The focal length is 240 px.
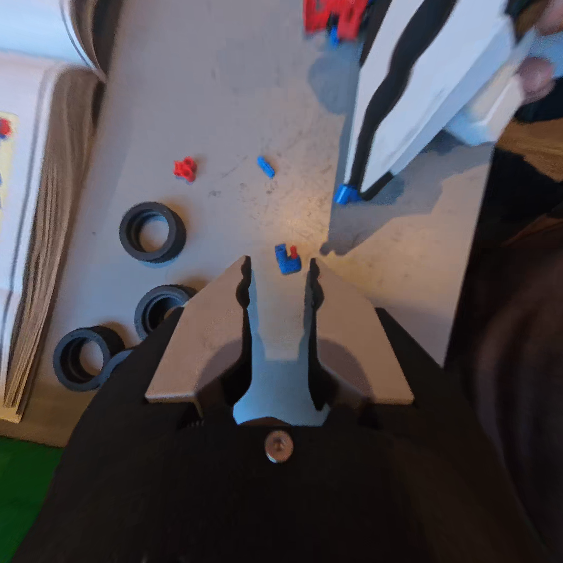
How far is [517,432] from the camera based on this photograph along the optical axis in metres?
0.14

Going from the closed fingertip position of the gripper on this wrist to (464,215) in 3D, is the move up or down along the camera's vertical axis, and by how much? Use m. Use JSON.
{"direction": "up", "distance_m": 0.030}

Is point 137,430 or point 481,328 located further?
point 481,328

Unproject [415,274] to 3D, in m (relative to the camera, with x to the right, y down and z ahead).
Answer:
(0.092, -0.005, 0.163)

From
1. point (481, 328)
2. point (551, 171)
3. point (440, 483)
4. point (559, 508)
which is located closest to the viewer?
point (440, 483)

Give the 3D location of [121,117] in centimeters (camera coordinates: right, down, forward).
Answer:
(-12.6, -12.9, 18.7)

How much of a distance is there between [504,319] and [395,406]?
0.16m

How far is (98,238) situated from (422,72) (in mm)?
220

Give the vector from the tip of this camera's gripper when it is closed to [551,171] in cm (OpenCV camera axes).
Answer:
(91.9, -35.8, 65.2)

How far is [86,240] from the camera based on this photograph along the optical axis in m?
0.18

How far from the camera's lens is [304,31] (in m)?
0.18

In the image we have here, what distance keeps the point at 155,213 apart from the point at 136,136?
0.226 feet

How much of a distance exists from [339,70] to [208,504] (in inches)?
9.67

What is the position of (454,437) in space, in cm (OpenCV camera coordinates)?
(4.0, 3.6, 5.5)

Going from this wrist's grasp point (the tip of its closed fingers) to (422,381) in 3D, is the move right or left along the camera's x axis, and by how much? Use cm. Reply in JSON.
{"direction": "right", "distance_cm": 4.0}

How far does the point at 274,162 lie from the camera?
0.18 m

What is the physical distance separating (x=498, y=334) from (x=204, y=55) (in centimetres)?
29.9

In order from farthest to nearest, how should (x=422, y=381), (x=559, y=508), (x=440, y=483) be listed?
(x=559, y=508) → (x=422, y=381) → (x=440, y=483)

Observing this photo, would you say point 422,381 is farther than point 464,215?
No

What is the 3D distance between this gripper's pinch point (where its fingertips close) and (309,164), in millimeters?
77

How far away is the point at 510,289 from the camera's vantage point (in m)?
0.17

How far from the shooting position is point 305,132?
0.576ft

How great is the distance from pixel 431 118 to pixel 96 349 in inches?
9.43

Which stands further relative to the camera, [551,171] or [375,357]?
[551,171]

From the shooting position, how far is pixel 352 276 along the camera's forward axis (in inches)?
6.54

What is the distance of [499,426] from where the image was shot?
15.0 cm

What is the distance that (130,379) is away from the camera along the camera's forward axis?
2.64 inches
